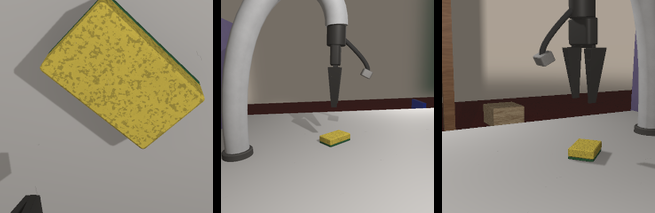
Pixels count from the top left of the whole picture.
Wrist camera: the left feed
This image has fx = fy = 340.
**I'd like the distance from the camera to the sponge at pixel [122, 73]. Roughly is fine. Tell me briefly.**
Somewhere near 215 mm.

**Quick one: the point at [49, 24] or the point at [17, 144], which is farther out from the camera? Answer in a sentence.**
The point at [17, 144] is the farther one.

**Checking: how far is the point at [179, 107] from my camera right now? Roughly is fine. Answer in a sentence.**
It's roughly 224 mm from the lens.

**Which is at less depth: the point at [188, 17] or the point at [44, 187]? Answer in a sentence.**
That would be the point at [188, 17].

